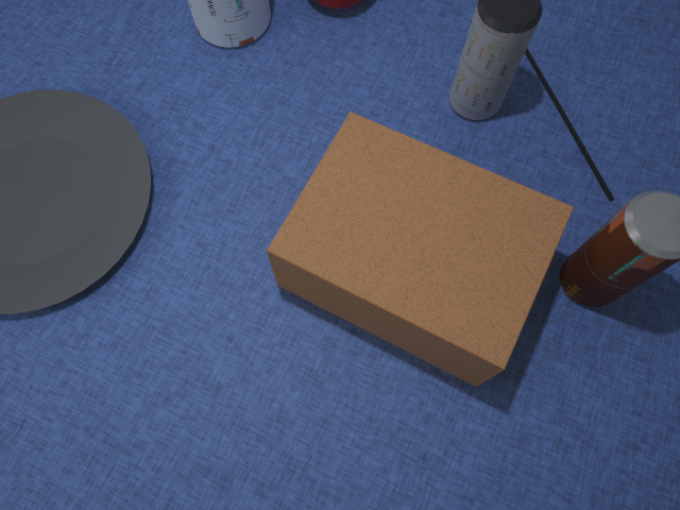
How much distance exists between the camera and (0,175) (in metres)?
0.573

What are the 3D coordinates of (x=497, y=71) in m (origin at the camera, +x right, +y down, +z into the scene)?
(0.141, -0.164, 0.526)

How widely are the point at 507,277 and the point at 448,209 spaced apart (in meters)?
0.070

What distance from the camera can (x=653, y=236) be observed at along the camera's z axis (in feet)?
1.358

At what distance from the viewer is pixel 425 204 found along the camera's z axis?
46.8cm

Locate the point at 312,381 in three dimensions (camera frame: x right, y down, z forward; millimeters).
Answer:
(-24, 112, 508)

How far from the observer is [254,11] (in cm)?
59.7

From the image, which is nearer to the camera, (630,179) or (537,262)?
(537,262)

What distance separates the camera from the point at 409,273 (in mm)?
447

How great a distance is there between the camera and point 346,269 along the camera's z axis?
1.470ft

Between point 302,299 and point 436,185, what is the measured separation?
16.1cm

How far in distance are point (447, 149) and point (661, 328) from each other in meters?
0.253

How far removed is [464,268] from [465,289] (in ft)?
0.056

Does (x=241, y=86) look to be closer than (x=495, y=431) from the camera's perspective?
No

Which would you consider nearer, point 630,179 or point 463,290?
point 463,290

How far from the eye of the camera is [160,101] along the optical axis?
2.001 feet

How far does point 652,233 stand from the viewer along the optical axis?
0.415m
